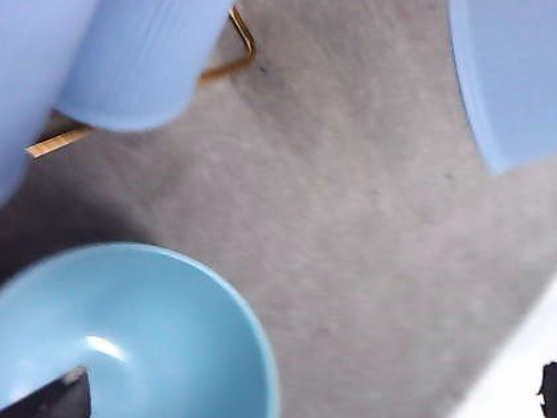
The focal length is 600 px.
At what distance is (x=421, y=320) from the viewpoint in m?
0.389

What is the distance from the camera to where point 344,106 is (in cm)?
41.2

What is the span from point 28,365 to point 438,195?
30.1 cm

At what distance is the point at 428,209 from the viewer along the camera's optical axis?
42.7 cm

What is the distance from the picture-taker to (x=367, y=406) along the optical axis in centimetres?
34.5

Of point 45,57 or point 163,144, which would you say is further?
point 163,144

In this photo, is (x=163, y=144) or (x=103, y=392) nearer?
(x=103, y=392)

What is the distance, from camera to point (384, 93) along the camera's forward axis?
0.438 metres

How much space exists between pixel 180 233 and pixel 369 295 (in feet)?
0.423

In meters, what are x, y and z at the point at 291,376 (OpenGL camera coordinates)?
(0.007, -0.092, -0.324)

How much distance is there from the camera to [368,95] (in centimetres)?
42.8

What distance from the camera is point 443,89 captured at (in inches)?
18.94

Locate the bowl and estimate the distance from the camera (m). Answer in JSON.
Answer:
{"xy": [136, 373], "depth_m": 0.267}

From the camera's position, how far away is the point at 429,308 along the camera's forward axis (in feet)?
1.304

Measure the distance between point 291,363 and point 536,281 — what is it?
0.252 metres

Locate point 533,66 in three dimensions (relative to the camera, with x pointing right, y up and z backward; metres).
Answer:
(0.082, 0.046, -0.191)

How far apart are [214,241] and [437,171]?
201mm

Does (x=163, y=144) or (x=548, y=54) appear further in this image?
(x=163, y=144)
